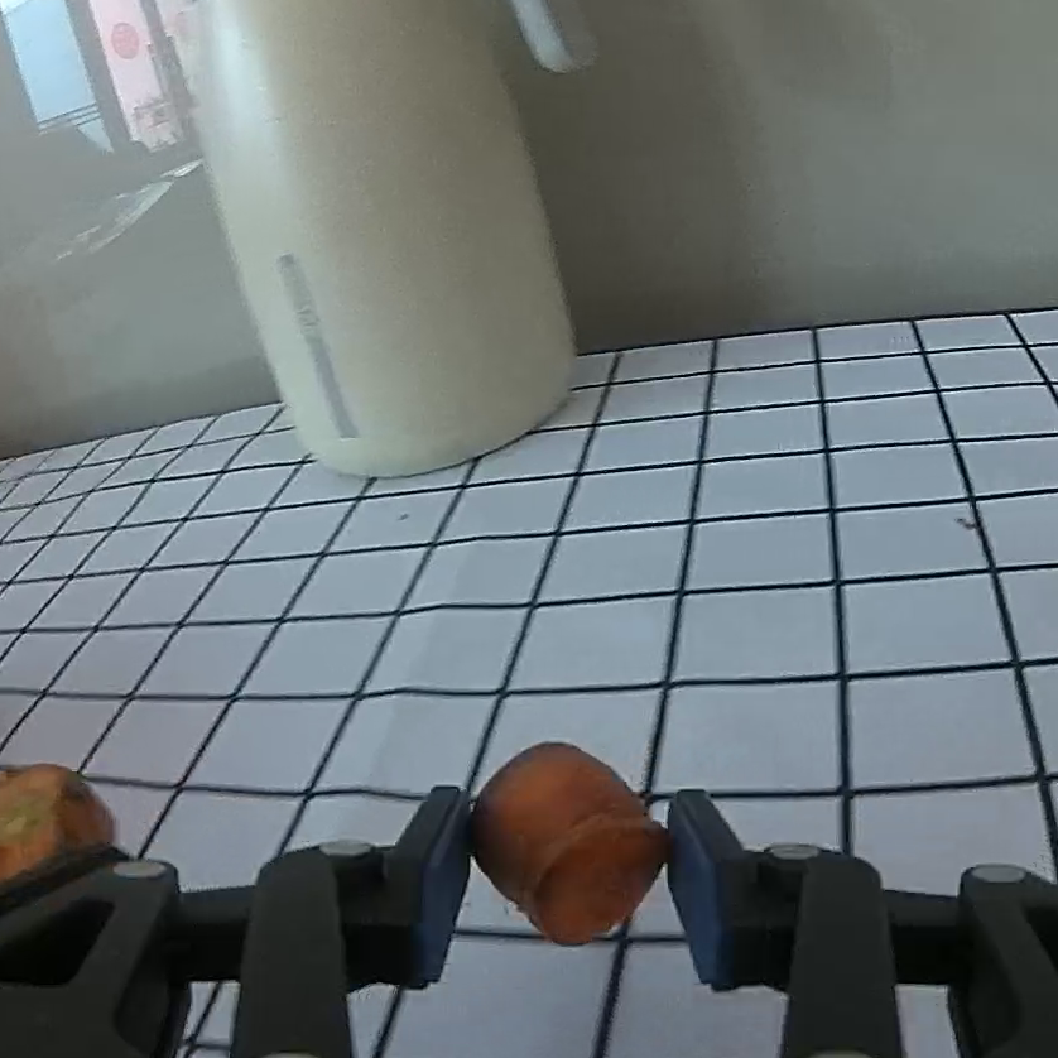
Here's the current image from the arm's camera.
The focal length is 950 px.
Q1. left or right: which way does the cream thermos jug go to reach the brownish stub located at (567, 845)?
A1. Right

Q2. The cream thermos jug is where the brownish stub needs to go. Does it have to move closer to the camera or farther from the camera?
A2. Farther

Q3. In the image, going from the brownish stub to the cream thermos jug, is the direction up or down?
A3. Up

Q4. Does the width of the brownish stub fall short of 1 centimetre? Reply YES or NO.
A4. NO

